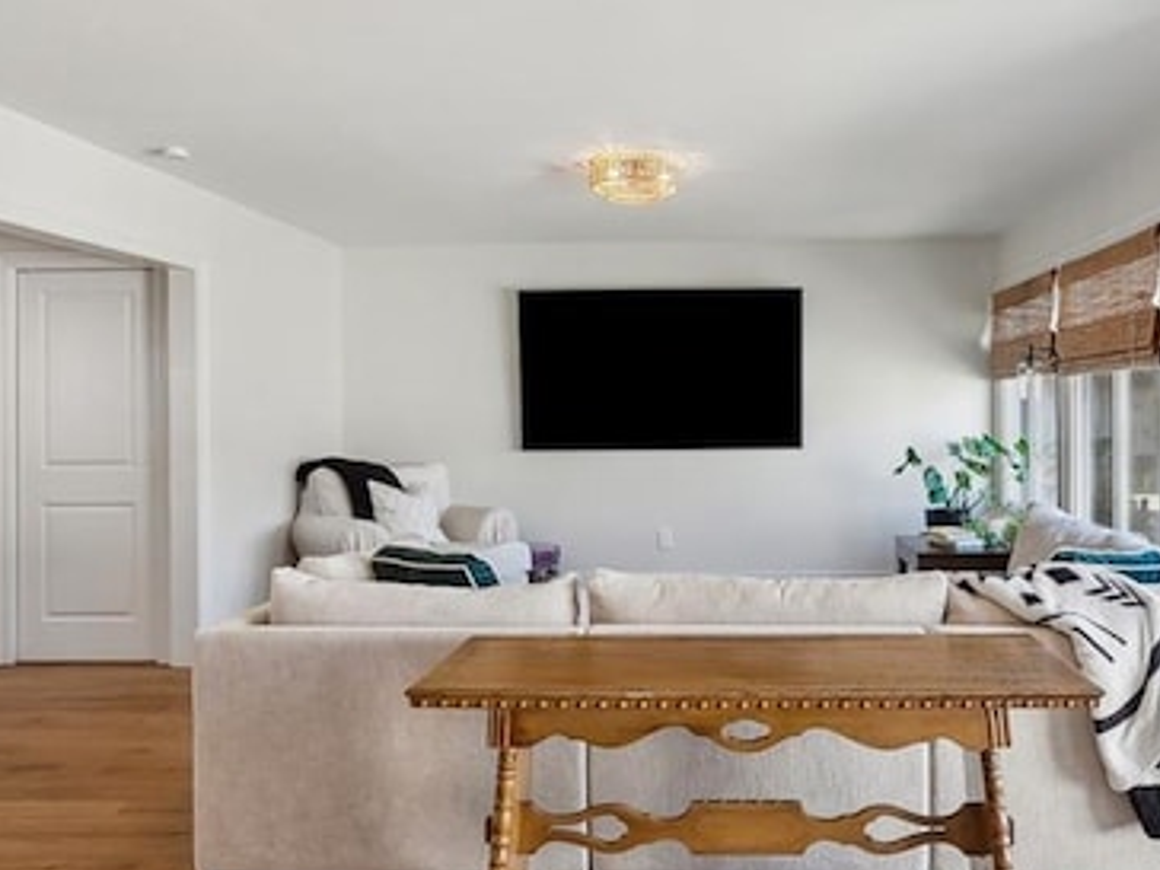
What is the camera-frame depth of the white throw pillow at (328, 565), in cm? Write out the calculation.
Edge pixels: (294, 566), (370, 570)
True span across the line of sight ~ 22.1 cm
Apparent span = sqrt((370 - 294)**2 + (570 - 566)**2) = 76 px
Focal length ~ 1000 px
Distance from the camera = focal length * true span / apparent span = 1000 * 22.1 / 76 = 290.8 cm
